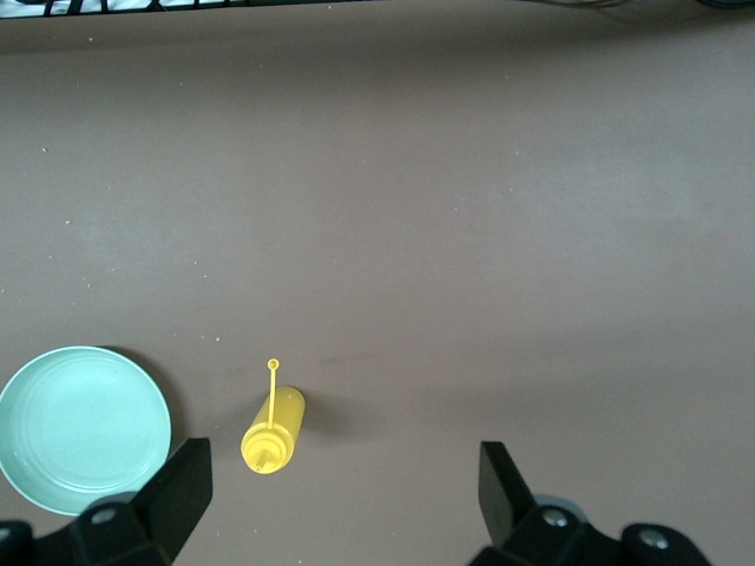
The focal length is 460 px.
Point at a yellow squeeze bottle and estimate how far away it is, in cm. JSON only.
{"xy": [268, 442], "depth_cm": 40.8}
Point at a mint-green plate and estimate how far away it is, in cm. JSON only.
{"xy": [85, 419], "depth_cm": 54.0}
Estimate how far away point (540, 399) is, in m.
0.57
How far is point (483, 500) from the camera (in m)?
0.14
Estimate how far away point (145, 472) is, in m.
0.54
